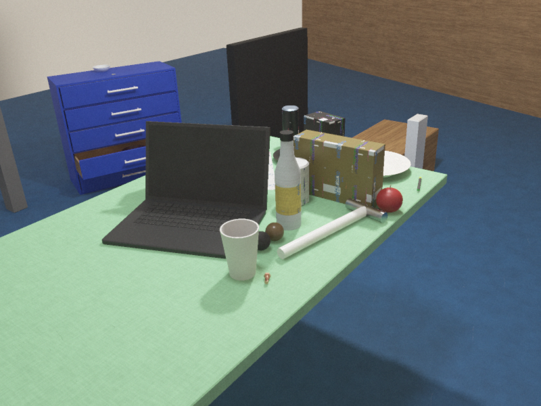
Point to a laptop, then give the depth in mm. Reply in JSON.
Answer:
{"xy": [197, 187], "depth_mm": 1321}

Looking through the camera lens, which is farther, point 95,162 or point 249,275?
point 95,162

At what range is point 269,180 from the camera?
57.97 inches

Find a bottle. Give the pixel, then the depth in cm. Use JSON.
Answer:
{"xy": [287, 185], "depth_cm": 115.5}

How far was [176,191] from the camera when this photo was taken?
4.390 feet

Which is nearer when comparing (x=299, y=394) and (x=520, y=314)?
(x=299, y=394)

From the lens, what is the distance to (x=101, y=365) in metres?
0.833

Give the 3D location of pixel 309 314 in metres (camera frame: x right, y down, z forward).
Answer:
(0.146, 0.421, 1.933)

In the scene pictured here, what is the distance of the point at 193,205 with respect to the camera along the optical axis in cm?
131.9

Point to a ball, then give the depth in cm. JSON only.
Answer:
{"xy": [263, 240], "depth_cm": 110.7}

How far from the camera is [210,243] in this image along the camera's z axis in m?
1.142

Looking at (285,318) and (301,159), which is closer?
(285,318)

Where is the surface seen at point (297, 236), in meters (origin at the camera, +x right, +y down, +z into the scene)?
(0.063, 0.077, 1.181)

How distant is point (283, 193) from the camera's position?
116.7 cm

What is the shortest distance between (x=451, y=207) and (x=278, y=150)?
1388mm

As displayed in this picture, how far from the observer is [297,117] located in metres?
1.659

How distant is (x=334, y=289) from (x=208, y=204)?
92.4 cm

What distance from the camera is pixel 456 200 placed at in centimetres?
274.0

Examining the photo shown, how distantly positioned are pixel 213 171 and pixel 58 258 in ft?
1.365

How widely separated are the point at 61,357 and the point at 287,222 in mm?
560
